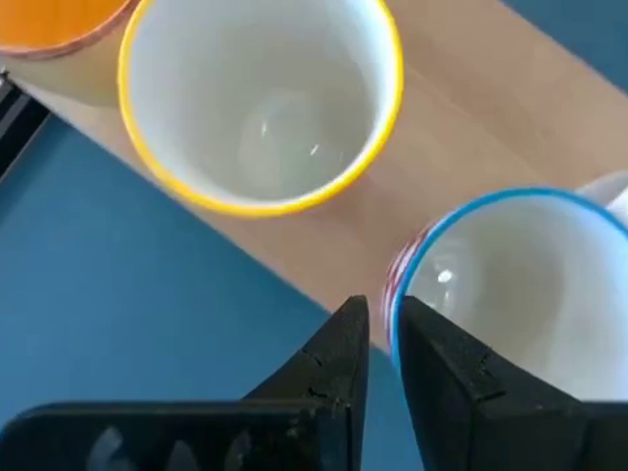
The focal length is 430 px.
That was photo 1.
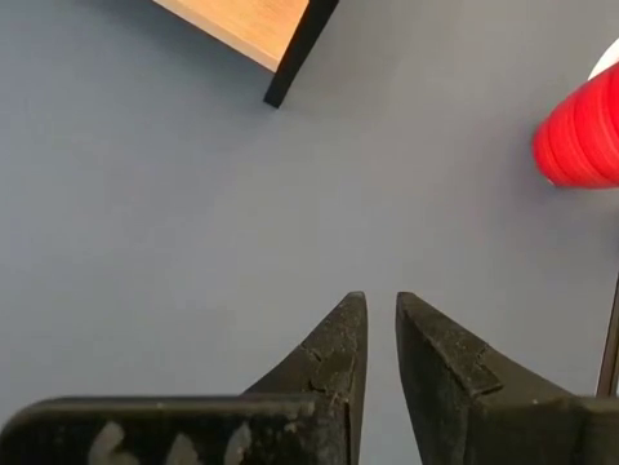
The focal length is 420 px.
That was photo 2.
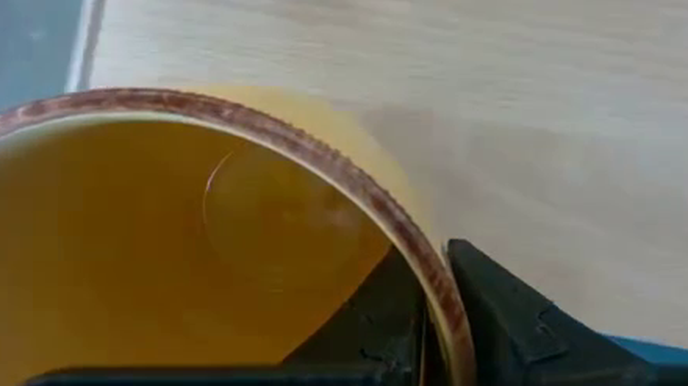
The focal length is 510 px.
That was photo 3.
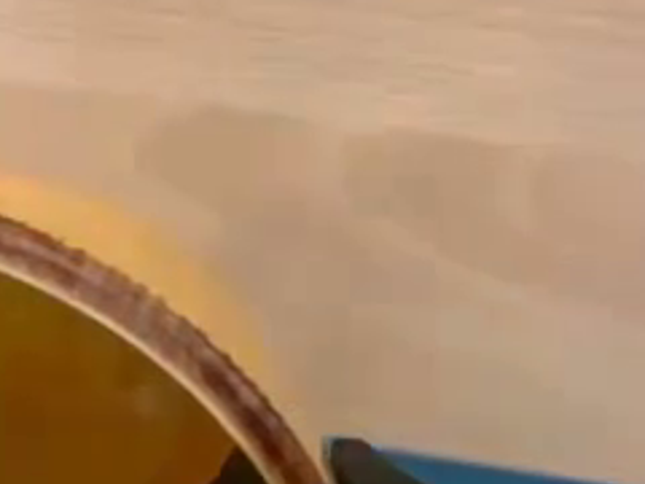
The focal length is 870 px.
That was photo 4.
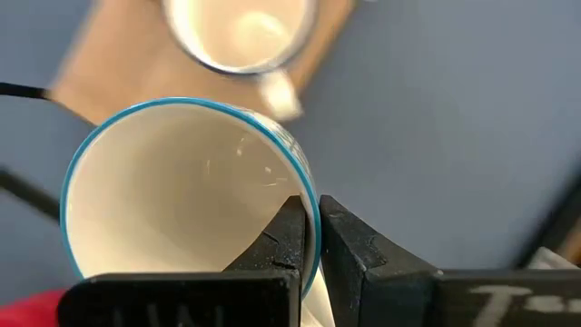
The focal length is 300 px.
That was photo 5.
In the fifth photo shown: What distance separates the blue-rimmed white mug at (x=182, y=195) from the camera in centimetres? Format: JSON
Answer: {"result_cm": 13.1}
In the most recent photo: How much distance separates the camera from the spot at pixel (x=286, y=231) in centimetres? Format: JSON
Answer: {"result_cm": 7.7}
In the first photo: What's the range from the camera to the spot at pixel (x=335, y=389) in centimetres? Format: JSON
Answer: {"result_cm": 6.0}
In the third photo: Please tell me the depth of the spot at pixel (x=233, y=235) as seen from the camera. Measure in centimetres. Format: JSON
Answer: {"result_cm": 14.5}
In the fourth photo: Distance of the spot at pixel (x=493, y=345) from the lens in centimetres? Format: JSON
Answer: {"result_cm": 17.4}
